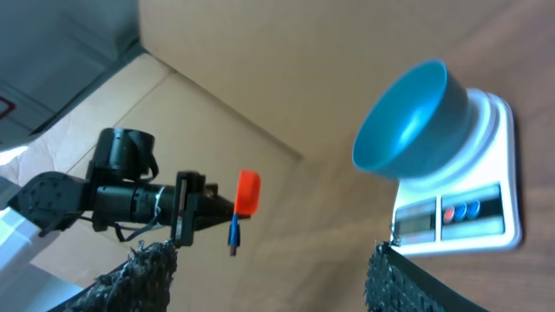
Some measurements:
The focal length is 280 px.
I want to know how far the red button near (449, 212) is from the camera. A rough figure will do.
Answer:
31 cm.
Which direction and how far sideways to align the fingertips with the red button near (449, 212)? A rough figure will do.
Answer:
Right: 19 cm.
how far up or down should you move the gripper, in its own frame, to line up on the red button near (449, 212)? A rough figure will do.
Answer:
Down: 11 cm.
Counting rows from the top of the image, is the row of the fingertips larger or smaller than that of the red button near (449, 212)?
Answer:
Larger.
